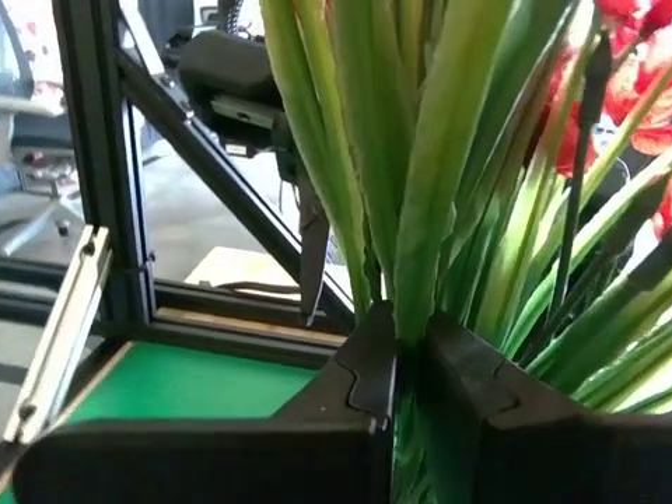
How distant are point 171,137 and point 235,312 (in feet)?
0.548

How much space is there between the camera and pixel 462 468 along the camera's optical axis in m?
0.069

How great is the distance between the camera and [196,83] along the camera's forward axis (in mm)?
187

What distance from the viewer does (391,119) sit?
0.088 metres

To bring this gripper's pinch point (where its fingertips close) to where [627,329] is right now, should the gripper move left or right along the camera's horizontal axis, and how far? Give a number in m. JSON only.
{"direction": "right", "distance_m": 0.055}

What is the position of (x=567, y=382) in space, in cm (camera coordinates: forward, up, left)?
(11.3, -3.4, -6.0)

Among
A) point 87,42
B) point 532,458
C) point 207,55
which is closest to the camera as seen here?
point 532,458

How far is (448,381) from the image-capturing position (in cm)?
7.4

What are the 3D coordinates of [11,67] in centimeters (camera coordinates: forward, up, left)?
(217.5, 85.1, 149.1)

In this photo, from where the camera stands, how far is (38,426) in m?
0.312

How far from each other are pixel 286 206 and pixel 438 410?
27.5cm

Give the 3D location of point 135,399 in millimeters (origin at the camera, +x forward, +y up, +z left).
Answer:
(340, -107, 145)

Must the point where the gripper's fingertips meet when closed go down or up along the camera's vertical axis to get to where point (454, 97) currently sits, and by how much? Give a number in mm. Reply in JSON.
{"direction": "up", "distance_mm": 44}

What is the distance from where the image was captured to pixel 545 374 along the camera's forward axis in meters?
0.114

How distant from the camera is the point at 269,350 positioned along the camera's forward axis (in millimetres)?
380

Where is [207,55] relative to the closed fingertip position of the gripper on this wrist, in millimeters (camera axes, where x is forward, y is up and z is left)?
(74, 95, 69)

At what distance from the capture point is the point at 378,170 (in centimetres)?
9.1

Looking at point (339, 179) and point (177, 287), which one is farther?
point (177, 287)

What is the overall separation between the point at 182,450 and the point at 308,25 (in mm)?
83

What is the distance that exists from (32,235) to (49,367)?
2228mm

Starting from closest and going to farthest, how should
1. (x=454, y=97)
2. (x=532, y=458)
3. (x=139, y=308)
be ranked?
(x=532, y=458), (x=454, y=97), (x=139, y=308)

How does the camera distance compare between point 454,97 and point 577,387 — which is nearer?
point 454,97

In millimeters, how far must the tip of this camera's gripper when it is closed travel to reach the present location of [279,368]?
285

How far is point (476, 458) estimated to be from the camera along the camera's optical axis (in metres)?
0.063

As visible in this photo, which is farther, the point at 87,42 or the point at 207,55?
the point at 87,42

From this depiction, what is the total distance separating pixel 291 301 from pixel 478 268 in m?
0.328
